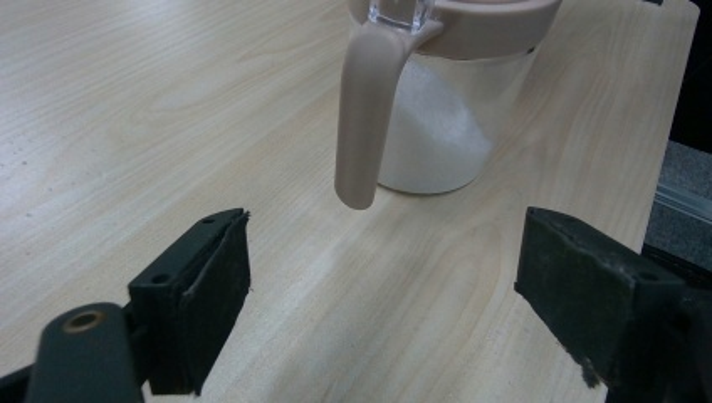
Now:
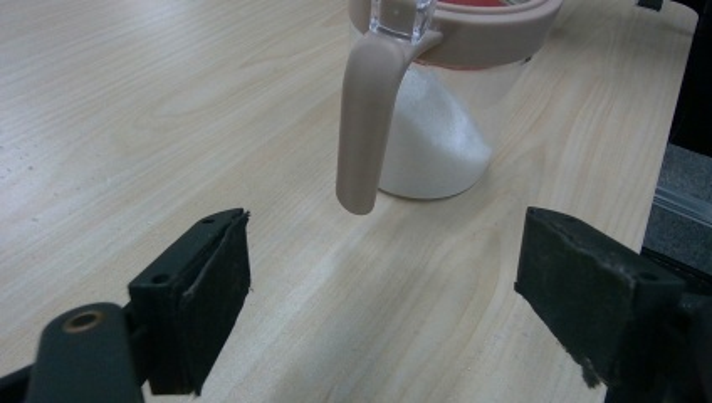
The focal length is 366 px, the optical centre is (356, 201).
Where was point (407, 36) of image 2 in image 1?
[407, 25]
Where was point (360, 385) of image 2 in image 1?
[359, 382]
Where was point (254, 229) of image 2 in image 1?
[252, 224]
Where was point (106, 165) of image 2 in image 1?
[102, 160]
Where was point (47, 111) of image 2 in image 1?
[42, 105]
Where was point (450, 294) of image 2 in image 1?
[451, 290]
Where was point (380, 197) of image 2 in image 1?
[379, 192]
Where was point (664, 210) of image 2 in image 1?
[663, 207]
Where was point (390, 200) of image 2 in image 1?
[390, 195]
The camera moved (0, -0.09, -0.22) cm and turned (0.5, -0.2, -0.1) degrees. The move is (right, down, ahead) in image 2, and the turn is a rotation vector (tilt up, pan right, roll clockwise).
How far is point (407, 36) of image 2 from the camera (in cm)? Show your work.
Match in image 1: (407, 25)
Lens distortion: small
With the camera's turn undone = (407, 25) rotated by (-0.5, 0.2, 0.1) degrees = (408, 29)
Parallax in y = 29 − 36 = -7 px, too small to triangulate
Depth ≈ 10.8 cm
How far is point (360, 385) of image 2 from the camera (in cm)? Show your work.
Match in image 1: (359, 382)
Lens distortion: small
With the camera's turn undone = (359, 382) rotated by (-0.5, 0.2, 0.1) degrees = (360, 386)
Parallax in y = 386 − 385 = 1 px, too small to triangulate
Depth ≈ 13.0 cm
